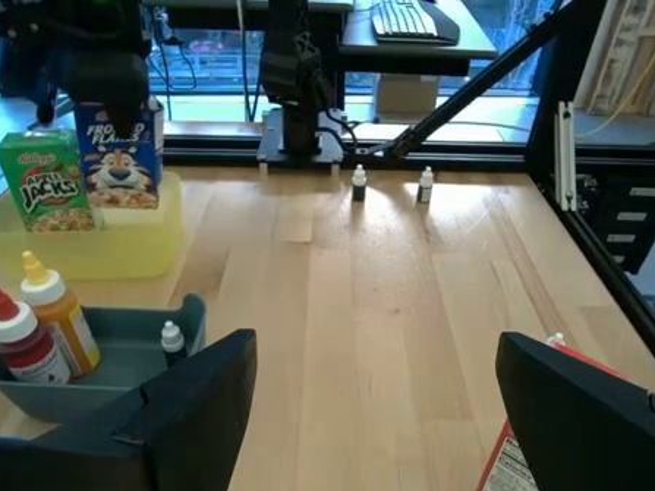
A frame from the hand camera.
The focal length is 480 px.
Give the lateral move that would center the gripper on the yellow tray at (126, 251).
Should be 22.5 centimetres left.
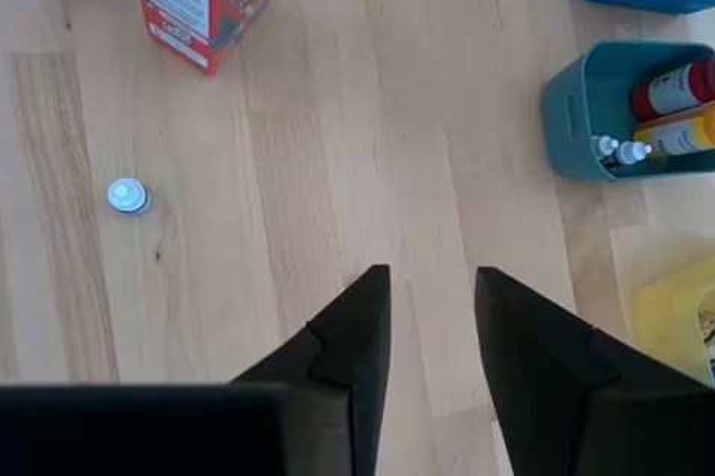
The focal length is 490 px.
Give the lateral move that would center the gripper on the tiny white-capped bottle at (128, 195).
Should be 15.0 centimetres left.
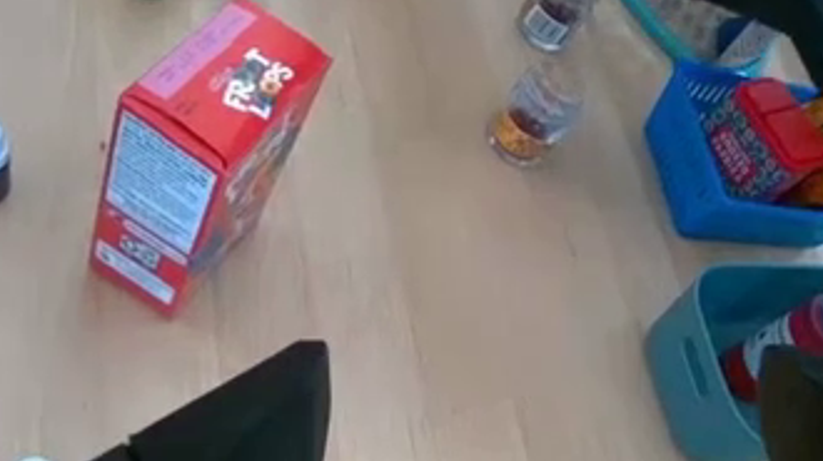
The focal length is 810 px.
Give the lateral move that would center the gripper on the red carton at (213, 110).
Should be 9.9 centimetres left.
